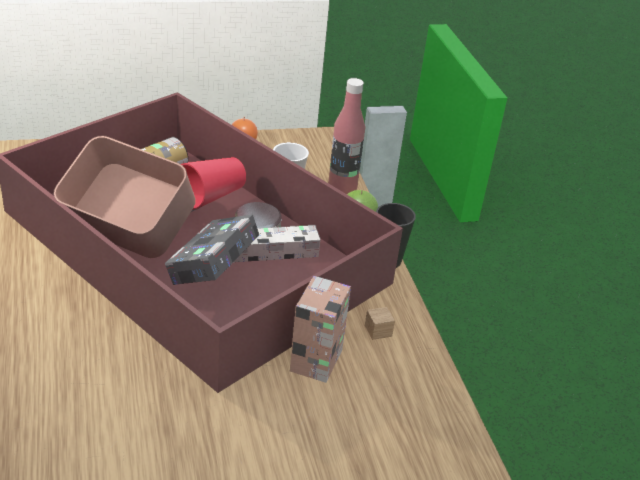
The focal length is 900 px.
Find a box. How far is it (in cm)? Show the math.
Pixel: (319, 328)
Edges: (311, 377), (325, 279)
Span in pixels = sqrt((325 - 311)**2 + (377 - 279)**2) = 99 px
Physical span ~ 15.2 cm
Depth = focal length * physical span / span in pixels = 900 * 15.2 / 99 = 138.2 cm
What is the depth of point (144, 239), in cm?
145.2
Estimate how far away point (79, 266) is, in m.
1.504
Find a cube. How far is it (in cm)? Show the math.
Pixel: (379, 323)
Edges: (377, 308), (382, 337)
Span in pixels = sqrt((382 - 377)**2 + (337 - 308)**2) = 29 px
Physical span ~ 4.7 cm
Depth = focal length * physical span / span in pixels = 900 * 4.7 / 29 = 145.9 cm
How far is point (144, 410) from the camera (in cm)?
129.0
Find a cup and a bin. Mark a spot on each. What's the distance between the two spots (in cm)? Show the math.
Cup: at (214, 179), depth ~ 159.1 cm
Bin: at (128, 195), depth ~ 156.9 cm
Offset across the image ~ 15.0 cm
Depth offset = 159.1 - 156.9 = 2.2 cm
Distance = sqrt(offset across the image**2 + depth offset**2) = sqrt(15.0**2 + 2.2**2) = 15.2 cm
